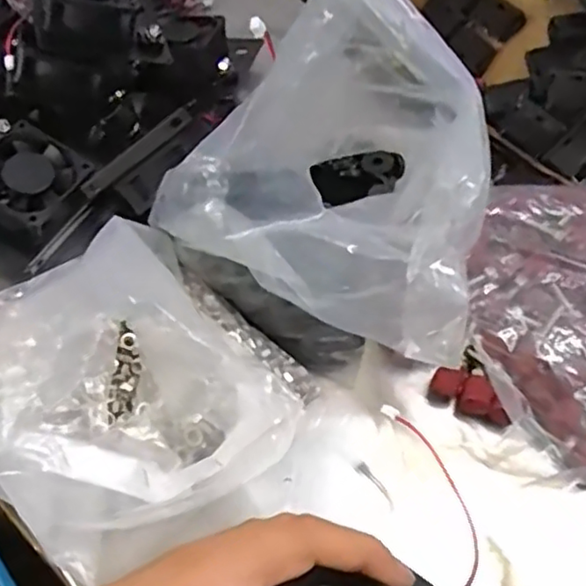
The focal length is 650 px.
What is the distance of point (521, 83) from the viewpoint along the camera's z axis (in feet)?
1.557

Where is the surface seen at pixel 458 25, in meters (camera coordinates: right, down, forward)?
(0.121, -0.196, 0.496)

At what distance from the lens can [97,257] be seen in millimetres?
300

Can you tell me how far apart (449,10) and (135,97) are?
0.240 metres

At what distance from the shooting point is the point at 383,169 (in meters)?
0.415

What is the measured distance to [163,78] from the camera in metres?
0.476

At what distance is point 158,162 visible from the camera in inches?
15.31

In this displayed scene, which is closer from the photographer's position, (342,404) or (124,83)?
(342,404)

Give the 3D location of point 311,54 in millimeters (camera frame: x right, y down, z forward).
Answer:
(8, -110, 308)

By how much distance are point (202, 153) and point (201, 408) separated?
128mm

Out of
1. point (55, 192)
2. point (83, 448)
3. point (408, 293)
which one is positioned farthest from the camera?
point (55, 192)

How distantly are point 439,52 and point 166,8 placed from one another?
33.7cm

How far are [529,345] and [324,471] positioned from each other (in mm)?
126

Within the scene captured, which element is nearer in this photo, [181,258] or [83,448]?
[83,448]

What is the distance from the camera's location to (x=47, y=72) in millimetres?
444

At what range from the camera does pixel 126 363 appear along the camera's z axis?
1.173 feet

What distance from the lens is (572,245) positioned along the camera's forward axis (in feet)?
1.271

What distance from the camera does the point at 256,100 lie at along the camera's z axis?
0.308 meters

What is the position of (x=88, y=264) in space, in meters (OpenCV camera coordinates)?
(-0.095, -0.013, 0.299)

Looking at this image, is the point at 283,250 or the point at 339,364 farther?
the point at 339,364

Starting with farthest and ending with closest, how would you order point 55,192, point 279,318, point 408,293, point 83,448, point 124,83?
point 124,83 > point 55,192 > point 279,318 > point 408,293 > point 83,448

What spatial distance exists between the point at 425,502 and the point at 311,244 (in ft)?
0.490

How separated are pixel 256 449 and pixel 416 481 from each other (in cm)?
11.1
